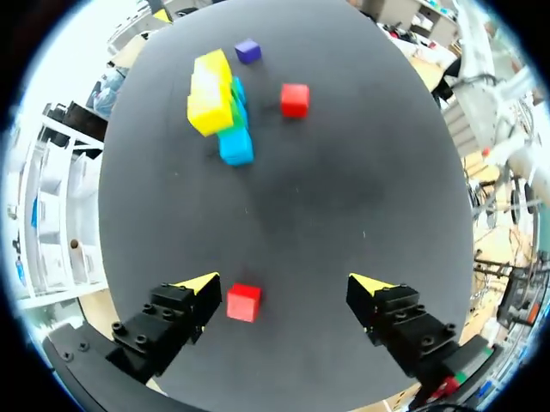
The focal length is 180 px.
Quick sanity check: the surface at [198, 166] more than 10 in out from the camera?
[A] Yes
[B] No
B

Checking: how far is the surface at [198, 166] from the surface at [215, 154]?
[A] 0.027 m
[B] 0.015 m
A

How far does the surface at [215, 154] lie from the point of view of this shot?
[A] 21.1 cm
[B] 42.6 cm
A

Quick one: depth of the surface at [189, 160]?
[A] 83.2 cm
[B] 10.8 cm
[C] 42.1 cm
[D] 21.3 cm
D

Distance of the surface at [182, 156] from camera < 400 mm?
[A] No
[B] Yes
B

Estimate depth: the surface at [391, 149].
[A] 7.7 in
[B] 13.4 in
A

